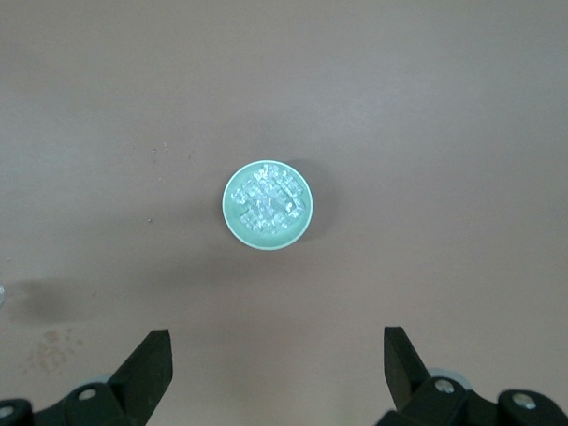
Q: What's the camera depth reading for the green bowl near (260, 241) (centimetres)? A rough figure will do. Number only.
A: 56
Q: Determine the left-right offset of the green bowl from the fingertips. (in centimetres) A rough figure will do. Number only. Count left as positive.
A: +5
